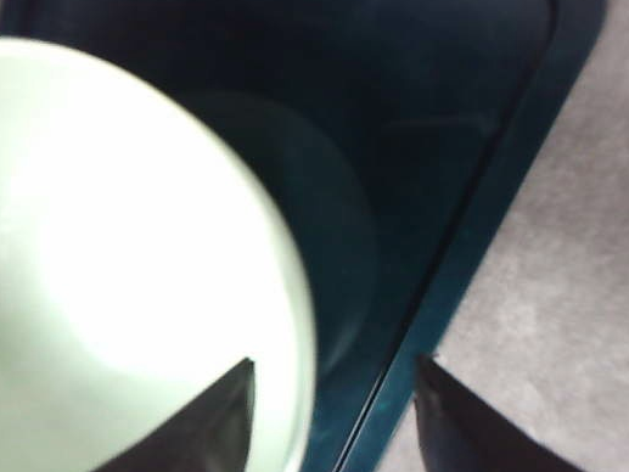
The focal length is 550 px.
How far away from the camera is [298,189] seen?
0.526ft

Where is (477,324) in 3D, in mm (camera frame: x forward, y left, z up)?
(159, -48, -26)

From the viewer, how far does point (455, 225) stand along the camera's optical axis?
0.152 metres

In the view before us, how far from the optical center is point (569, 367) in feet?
0.511

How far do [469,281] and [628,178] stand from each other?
0.163 ft

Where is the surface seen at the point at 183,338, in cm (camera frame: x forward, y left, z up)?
(16.7, 3.9, -3.1)

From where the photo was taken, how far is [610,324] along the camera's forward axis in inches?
5.97

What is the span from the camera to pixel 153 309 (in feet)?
0.547

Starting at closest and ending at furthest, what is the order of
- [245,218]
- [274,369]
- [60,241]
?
[245,218]
[274,369]
[60,241]

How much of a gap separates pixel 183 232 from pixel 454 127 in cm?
8.0

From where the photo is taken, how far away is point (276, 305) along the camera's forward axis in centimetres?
10.6

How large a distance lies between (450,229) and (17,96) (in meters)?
0.110

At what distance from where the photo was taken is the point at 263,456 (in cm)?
12.5

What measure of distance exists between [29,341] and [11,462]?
0.035 metres

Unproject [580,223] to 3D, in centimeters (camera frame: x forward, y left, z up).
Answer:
(14.9, -7.3, 0.3)

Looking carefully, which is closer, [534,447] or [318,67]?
[534,447]

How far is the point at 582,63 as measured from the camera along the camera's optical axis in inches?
5.48

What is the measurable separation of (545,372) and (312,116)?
10.0cm

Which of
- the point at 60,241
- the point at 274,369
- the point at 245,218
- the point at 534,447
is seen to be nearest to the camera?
the point at 534,447

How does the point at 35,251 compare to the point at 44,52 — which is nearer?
the point at 44,52

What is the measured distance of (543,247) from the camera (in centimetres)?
15.2

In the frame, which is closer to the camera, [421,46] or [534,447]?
[534,447]
